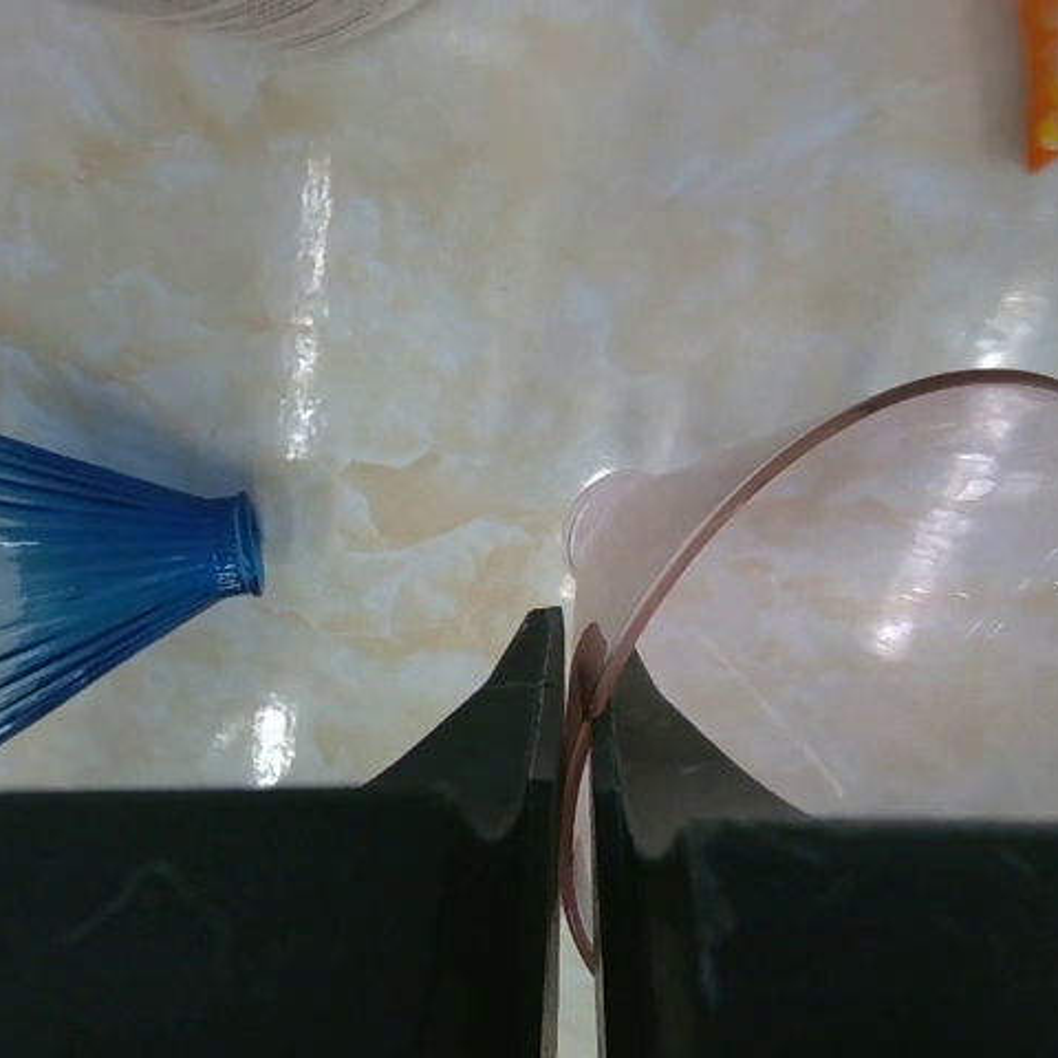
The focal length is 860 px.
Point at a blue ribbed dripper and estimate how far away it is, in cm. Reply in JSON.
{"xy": [42, 574], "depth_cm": 22.4}
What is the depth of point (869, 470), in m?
0.24
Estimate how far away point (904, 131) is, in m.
0.21
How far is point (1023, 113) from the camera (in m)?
0.20
